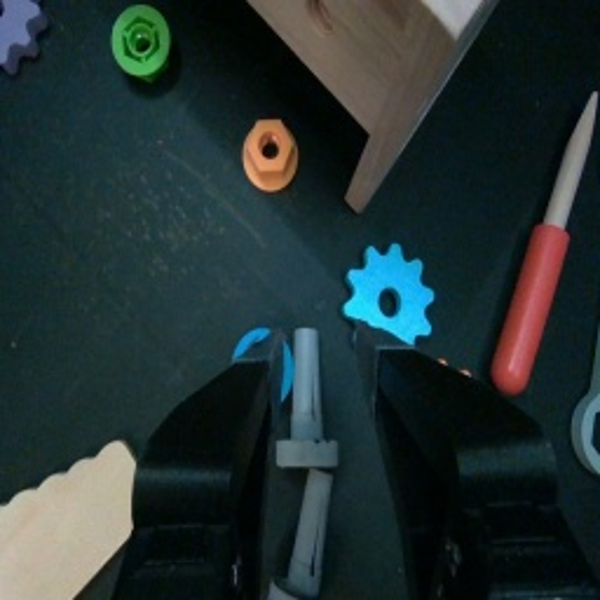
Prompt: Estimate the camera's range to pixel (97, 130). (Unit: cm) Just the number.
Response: 23.8

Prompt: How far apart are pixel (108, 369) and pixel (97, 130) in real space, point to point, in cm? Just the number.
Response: 11.7

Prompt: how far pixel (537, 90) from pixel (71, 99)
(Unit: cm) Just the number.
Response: 31.6

